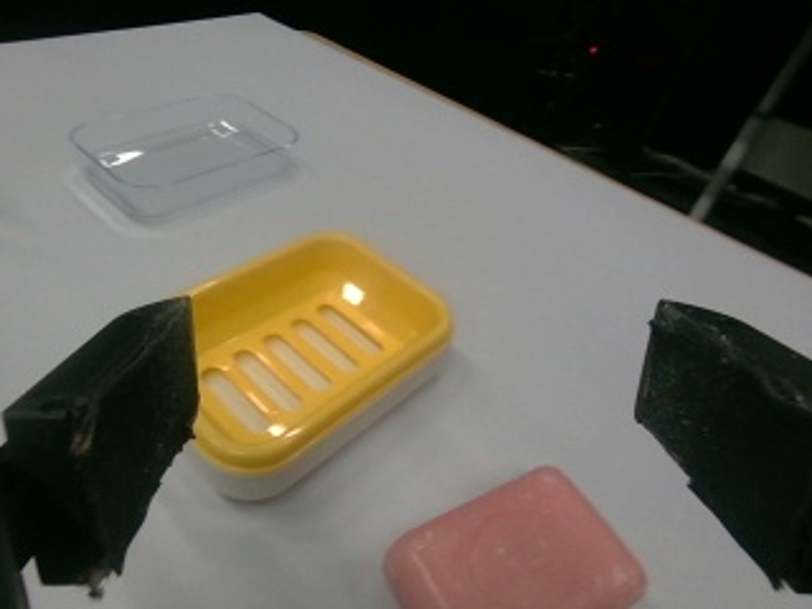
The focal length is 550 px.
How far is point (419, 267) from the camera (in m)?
0.34
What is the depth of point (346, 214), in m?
0.37
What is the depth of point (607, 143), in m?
1.76
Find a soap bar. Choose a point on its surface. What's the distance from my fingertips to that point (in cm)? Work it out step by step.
Where the fingertips would meet: pixel (405, 336), depth ~ 11.2 cm
Soap bar: pixel (521, 551), depth ~ 18.3 cm
Ahead = object depth - fingertip depth = 18.3 - 11.2 = 7.1 cm
Right of the fingertips ~ 4.4 cm
Down from the fingertips ~ 7.6 cm
Distance = sqrt(ahead**2 + right**2 + down**2) = sqrt(7.1**2 + 4.4**2 + 7.6**2) = 11.3 cm
